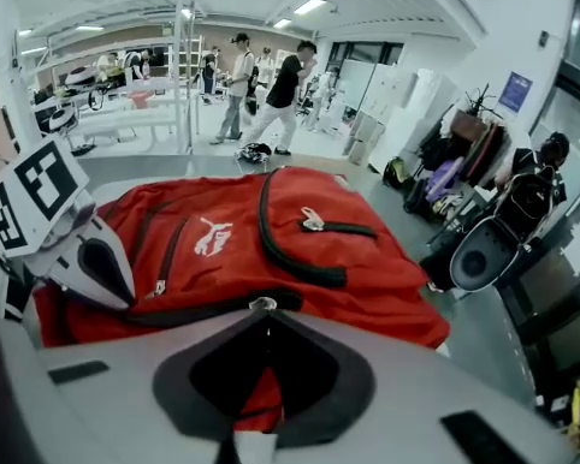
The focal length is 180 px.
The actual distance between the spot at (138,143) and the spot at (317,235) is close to 2.97 metres.
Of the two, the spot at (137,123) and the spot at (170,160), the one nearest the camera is the spot at (137,123).
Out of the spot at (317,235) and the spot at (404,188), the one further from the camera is the spot at (404,188).
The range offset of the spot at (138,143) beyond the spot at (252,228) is 1.66 metres.
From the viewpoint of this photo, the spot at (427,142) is 1.78 metres away.
